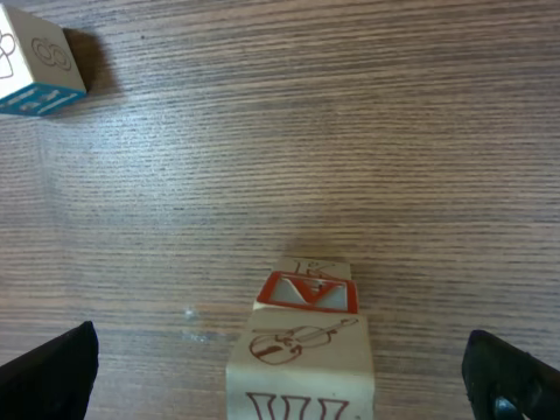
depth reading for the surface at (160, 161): 168 millimetres
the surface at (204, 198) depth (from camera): 168 millimetres
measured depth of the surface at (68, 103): 170 millimetres
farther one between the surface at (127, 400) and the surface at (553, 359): The surface at (127, 400)
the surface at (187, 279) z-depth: 176 millimetres
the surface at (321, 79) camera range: 151 millimetres
